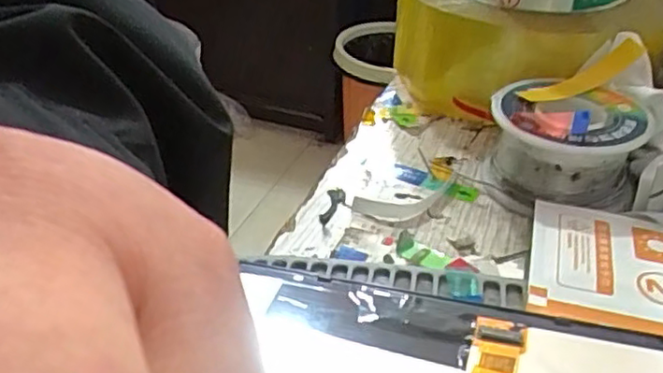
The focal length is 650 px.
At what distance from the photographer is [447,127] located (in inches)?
11.44

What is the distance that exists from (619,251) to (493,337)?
2.61 inches

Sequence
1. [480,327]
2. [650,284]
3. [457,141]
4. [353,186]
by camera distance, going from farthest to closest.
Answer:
[457,141] → [353,186] → [650,284] → [480,327]

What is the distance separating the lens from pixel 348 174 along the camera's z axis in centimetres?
25.8

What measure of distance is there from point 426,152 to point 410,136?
1.4cm

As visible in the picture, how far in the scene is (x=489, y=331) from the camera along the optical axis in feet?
0.544

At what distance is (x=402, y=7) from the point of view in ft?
1.043

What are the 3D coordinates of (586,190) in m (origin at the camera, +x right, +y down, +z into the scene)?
(0.090, 0.001, 0.232)

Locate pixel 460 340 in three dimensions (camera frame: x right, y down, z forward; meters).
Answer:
(0.033, 0.039, 0.165)

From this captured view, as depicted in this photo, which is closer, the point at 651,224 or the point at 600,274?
the point at 600,274

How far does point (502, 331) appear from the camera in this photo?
0.542ft

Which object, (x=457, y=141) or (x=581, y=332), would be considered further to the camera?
(x=457, y=141)

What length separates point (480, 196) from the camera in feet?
0.807

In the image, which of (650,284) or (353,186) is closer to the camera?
(650,284)

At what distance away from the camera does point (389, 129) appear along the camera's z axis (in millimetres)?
290

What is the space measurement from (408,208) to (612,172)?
0.233 ft

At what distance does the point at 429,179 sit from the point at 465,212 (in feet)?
0.076

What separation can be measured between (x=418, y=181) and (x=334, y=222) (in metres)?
0.041

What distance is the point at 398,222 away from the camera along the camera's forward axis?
0.761 ft

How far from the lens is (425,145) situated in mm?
276

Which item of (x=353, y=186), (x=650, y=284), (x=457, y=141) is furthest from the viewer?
(x=457, y=141)

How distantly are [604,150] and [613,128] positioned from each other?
0.012 meters

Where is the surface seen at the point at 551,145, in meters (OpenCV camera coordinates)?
(0.074, -0.014, 0.222)
